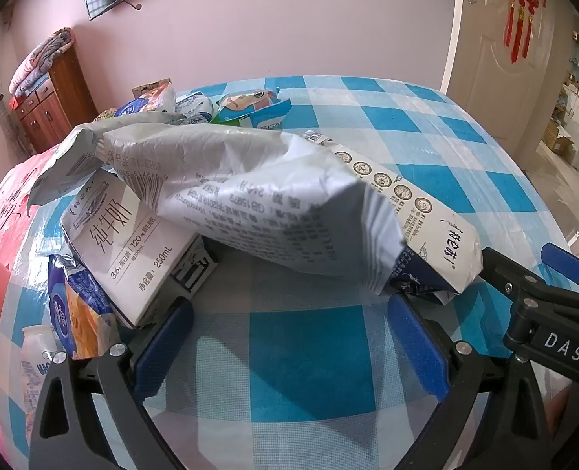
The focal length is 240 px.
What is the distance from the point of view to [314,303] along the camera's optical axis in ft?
0.384

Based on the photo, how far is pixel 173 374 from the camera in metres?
0.095

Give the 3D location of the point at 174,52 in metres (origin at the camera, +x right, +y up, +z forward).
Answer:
(-0.687, 1.078, 1.004)

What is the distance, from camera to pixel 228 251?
13.5cm

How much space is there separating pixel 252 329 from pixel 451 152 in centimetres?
24.1

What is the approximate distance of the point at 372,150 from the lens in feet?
0.623

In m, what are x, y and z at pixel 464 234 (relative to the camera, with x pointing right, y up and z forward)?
(0.099, 0.000, 0.111)

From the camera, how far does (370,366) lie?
0.318ft

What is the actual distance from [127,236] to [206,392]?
0.084 metres

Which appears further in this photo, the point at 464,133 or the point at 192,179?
the point at 464,133

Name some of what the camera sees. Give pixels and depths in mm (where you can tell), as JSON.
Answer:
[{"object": "red bag", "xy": [3, 218]}, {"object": "small white bottle", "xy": [38, 351]}, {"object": "blue cartoon carton", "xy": [254, 108], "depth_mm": 178}, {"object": "crumpled white pouch", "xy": [262, 186], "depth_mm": 55}]

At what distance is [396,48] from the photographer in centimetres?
89.0

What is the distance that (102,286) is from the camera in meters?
0.087

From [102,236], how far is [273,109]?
6.28 inches

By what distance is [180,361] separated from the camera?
0.099 meters

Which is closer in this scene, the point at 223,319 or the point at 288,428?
the point at 288,428

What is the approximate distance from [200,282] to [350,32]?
1341mm

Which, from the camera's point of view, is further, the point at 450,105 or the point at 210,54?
the point at 210,54
